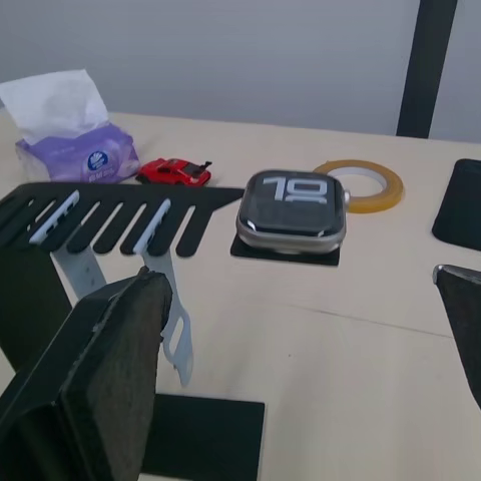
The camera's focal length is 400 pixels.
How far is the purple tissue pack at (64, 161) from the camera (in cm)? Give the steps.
Physical size ≈ 13.6 cm
Edge pixels: (25, 169), (133, 149)
Size in pixels = √((133 − 25)² + (169 − 149)²) = 110 px
Distance = focal length × physical size / size in pixels = 400 × 13.6 / 110 = 49.5 cm
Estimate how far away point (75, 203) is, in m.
0.16
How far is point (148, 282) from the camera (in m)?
0.09
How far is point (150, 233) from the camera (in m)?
0.14
